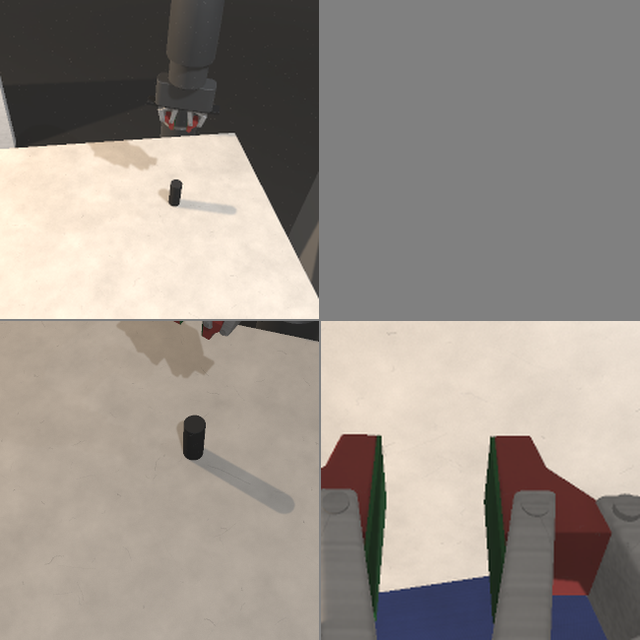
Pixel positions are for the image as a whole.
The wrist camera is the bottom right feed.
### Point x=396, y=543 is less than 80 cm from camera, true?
Yes

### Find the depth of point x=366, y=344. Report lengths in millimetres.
Roughly 317 mm from the viewpoint.

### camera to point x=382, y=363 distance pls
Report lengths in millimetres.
That's 328 mm.

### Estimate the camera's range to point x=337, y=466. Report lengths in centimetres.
I'd estimate 10.1 cm.

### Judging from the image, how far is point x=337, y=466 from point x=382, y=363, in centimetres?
Approximately 24.0 cm.

